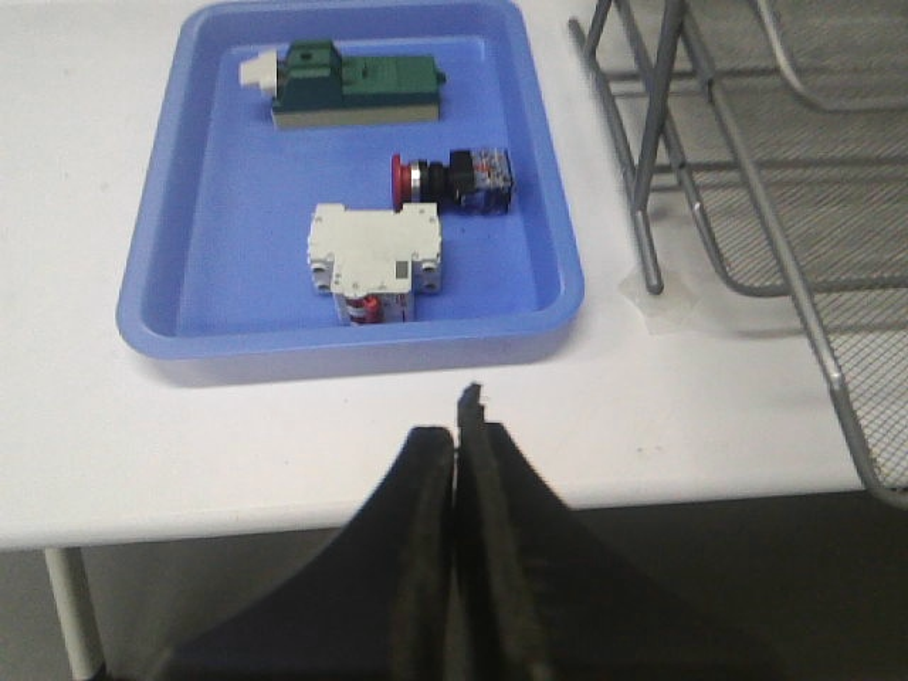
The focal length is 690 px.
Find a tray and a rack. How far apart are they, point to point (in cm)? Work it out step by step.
Tray: pixel (216, 280), depth ~ 42.9 cm
Rack: pixel (815, 185), depth ~ 46.6 cm
Offset in the image plane ~ 39.1 cm
Depth offset = 46.6 - 42.9 = 3.7 cm
Distance = sqrt(offset in the image plane**2 + depth offset**2) = sqrt(39.1**2 + 3.7**2) = 39.3 cm
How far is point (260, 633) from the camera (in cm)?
6.2
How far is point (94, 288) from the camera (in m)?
0.431
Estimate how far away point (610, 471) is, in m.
0.365
